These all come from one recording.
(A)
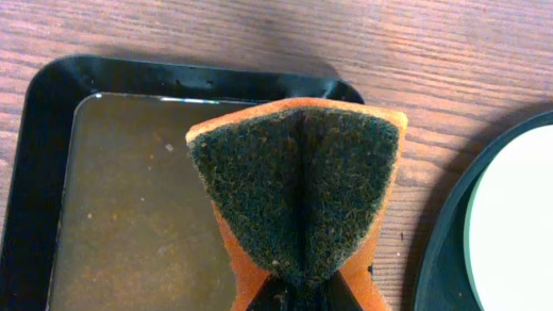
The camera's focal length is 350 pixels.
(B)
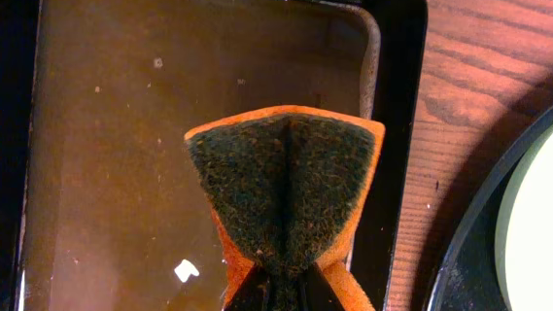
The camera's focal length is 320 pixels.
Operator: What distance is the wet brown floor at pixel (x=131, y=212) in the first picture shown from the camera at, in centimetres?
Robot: 21.6
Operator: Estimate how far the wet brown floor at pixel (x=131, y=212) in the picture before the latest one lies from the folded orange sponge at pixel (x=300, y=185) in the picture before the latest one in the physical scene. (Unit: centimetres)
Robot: 16.0
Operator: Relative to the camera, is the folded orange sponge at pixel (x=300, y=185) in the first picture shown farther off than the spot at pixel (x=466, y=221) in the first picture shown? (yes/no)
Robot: No
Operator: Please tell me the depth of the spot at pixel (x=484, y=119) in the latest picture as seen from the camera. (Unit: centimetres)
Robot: 17.7
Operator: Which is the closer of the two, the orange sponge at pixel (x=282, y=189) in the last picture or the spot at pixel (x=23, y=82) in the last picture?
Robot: orange sponge at pixel (x=282, y=189) in the last picture
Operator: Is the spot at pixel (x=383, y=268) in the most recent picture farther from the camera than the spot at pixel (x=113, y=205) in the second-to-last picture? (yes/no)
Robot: No
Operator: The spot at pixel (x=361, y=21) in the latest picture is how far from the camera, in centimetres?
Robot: 16.5
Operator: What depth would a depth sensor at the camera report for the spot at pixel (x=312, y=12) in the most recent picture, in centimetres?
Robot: 16.4
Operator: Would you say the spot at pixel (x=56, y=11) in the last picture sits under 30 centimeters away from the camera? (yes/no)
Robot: Yes
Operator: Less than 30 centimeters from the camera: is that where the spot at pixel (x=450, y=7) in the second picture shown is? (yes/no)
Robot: Yes
